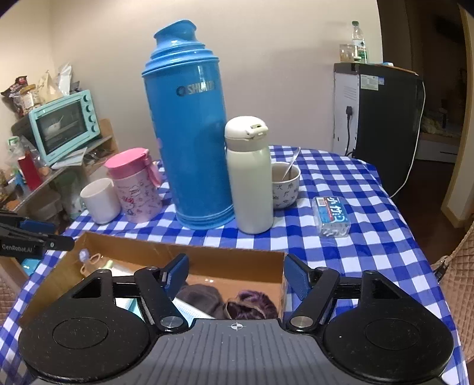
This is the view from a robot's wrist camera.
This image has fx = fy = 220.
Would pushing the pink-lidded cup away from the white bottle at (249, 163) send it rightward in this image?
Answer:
no
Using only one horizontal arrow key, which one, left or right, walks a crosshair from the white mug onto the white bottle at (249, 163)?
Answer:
right
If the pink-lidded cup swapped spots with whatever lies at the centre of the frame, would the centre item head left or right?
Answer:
left
